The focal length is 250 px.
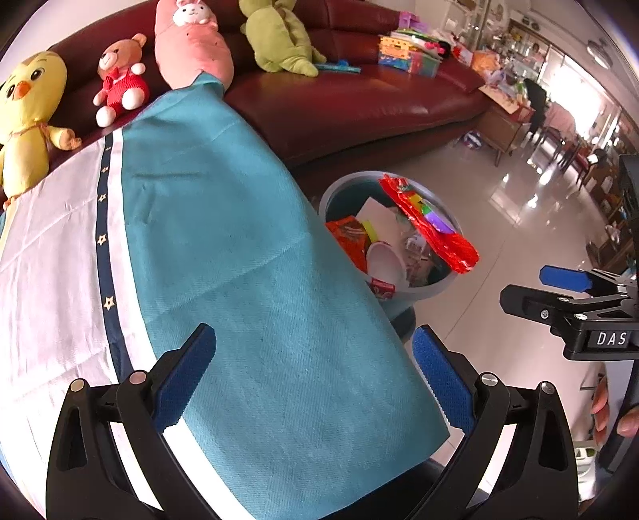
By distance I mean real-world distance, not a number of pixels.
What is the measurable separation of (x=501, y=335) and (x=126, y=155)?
1.203m

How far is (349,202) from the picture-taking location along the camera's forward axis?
1.322ft

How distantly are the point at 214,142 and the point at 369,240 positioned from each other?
10.32 inches

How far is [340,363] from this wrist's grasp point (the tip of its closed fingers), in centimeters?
6.3

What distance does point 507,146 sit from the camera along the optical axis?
1.216 m

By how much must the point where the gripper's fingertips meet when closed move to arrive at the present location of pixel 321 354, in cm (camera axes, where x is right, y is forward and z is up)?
(0.7, 4.5, -3.6)

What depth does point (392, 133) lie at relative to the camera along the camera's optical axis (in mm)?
739

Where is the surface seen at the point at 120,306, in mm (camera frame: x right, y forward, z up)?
(-178, 174, -43)

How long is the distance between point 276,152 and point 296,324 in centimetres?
44.8

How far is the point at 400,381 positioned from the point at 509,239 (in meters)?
1.276

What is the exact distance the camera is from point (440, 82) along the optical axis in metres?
1.034

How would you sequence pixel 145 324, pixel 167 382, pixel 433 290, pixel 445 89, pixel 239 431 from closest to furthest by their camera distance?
1. pixel 167 382
2. pixel 239 431
3. pixel 145 324
4. pixel 433 290
5. pixel 445 89

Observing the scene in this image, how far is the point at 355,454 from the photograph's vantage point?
0.135 meters

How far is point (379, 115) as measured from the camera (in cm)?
66.3

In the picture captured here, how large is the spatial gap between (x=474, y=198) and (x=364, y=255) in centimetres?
120.2

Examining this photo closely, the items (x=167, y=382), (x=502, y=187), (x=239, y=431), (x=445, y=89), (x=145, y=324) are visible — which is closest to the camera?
(x=167, y=382)

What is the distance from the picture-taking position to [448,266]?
31.0 cm

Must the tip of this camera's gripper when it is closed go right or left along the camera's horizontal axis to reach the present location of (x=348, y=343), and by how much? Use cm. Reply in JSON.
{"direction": "right", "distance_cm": 2.8}

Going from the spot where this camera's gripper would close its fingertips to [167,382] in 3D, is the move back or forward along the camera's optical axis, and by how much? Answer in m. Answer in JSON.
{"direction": "back", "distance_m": 0.068}

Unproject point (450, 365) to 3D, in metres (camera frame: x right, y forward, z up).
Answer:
(0.050, 0.073, -0.038)

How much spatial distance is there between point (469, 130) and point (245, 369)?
181.9 centimetres

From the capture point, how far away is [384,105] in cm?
68.0

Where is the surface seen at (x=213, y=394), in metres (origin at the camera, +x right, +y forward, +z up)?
(-0.072, 0.150, -0.098)

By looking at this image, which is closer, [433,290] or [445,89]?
[433,290]

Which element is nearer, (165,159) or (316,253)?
(316,253)

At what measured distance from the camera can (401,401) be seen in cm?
15.8

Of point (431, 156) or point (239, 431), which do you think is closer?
point (239, 431)
